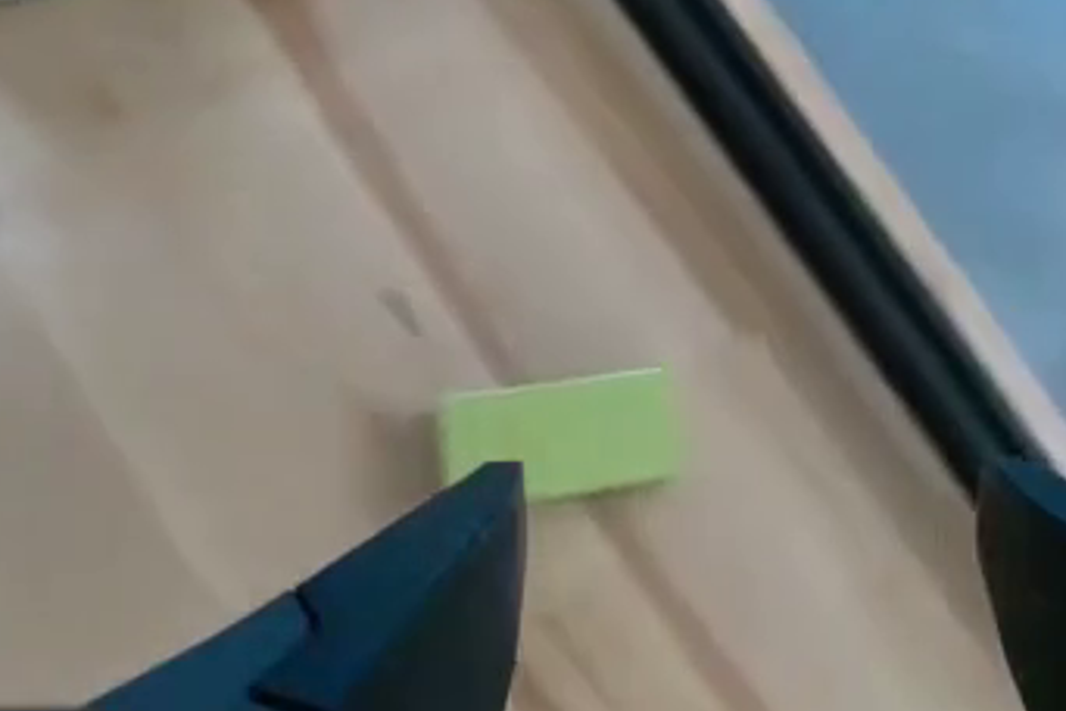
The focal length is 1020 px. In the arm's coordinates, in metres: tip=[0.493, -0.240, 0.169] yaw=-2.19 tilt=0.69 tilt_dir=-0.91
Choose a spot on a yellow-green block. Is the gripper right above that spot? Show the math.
Yellow-green block: pixel (559, 438)
Spot straight below the gripper: (559, 584)
Gap right in the image ≈ -0.004 m
Gap up in the image ≈ 0.035 m
Image right, in the arm's axes = (cos(yaw), sin(yaw)) = (cos(-2.19), sin(-2.19)) = (-0.580, -0.814)
Image up, in the arm's axes = (-sin(yaw), cos(yaw)) = (0.814, -0.580)
Move = gap right × image right + gap up × image up = -0.004 × (-0.580, -0.814) + 0.035 × (0.814, -0.580) = (0.031, -0.017) m
Goal = tip + move = (0.493, -0.240) + (0.031, -0.017) = (0.524, -0.257) m
Length of the move = √(0.031² + (-0.017)²) = 0.035 m
Lined up (within 0.02 m)? 0.035 ≥ 0.02, so no
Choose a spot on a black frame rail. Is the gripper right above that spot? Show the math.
Black frame rail: pixel (740, 107)
Spot straight below the gripper: (559, 584)
Gap right in the image ≈ 0.049 m
Gap up in the image ≈ 0.140 m
Image right, in the arm's axes = (cos(yaw), sin(yaw)) = (cos(-2.19), sin(-2.19)) = (-0.580, -0.814)
Image up, in the arm's axes = (-sin(yaw), cos(yaw)) = (0.814, -0.580)
Move = gap right × image right + gap up × image up = 0.049 × (-0.580, -0.814) + 0.140 × (0.814, -0.580) = (0.086, -0.121) m
Goal = tip + move = (0.493, -0.240) + (0.086, -0.121) = (0.579, -0.361) m
Length of the move = √(0.086² + (-0.121)²) = 0.148 m
Lined up (within 0.02 m)? 0.148 ≥ 0.02, so no
